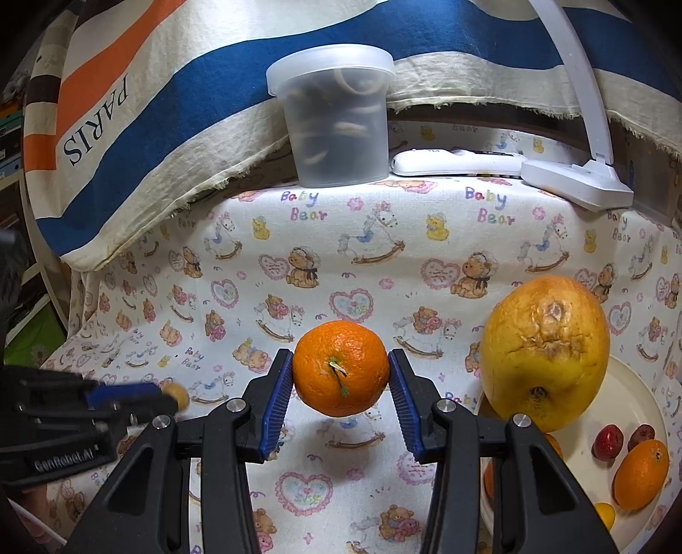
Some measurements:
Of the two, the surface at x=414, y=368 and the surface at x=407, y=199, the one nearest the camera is the surface at x=407, y=199.
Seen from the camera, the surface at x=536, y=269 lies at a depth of 155 mm.
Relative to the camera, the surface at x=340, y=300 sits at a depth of 213 mm.
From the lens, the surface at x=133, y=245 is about 258 mm away.
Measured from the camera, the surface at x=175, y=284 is 260 mm away.
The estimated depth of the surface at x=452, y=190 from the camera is 156 mm.
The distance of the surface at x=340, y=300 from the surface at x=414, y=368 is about 84 mm.
